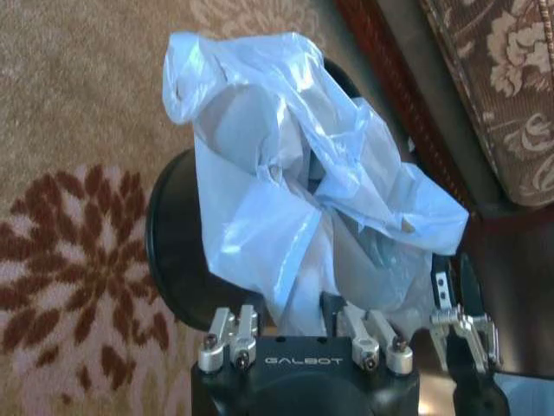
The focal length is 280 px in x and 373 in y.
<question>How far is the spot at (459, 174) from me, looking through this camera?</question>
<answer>1.041 m</answer>
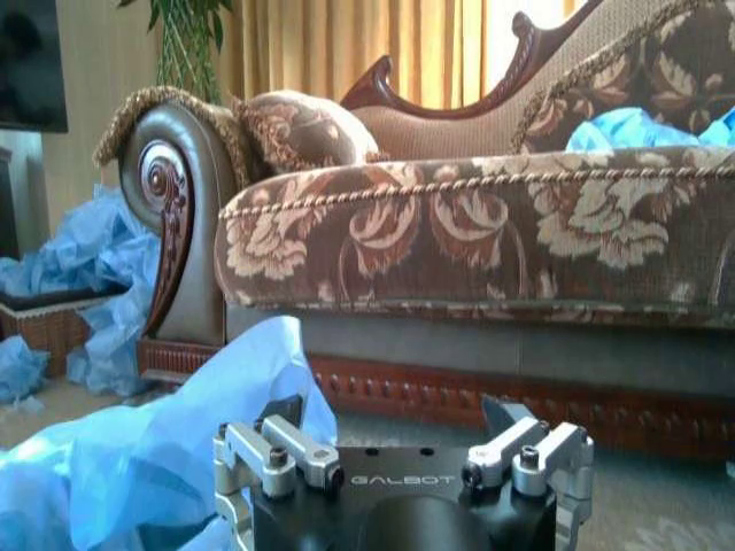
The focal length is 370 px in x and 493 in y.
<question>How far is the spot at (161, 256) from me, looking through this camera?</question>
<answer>0.915 m</answer>
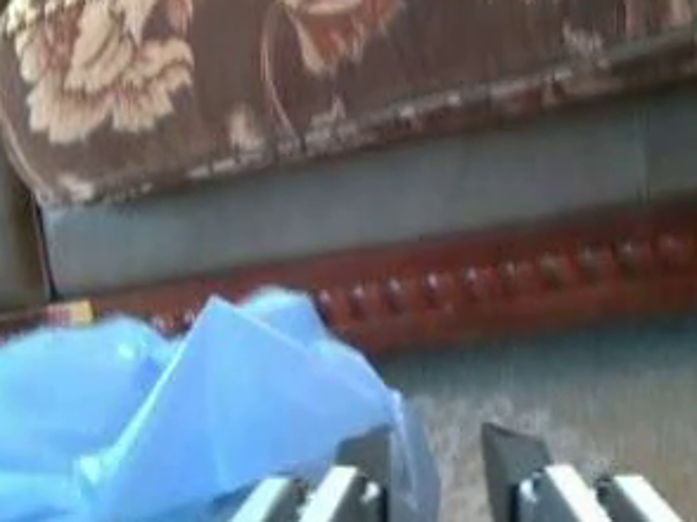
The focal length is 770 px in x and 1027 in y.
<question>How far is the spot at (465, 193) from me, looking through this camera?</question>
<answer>0.773 m</answer>
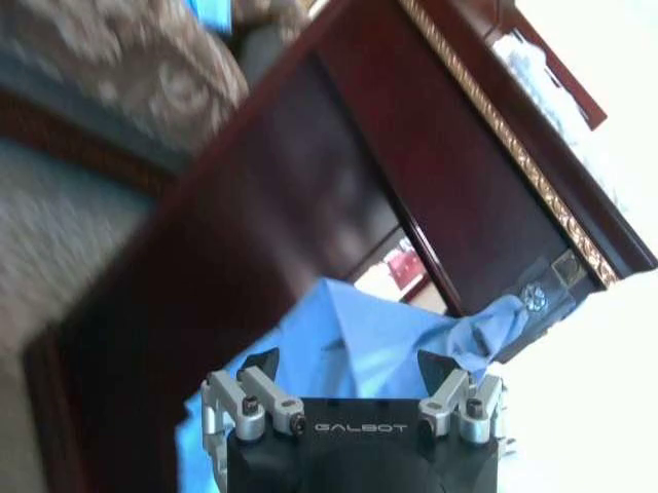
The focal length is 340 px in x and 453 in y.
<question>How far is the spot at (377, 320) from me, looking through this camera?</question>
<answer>0.394 m</answer>
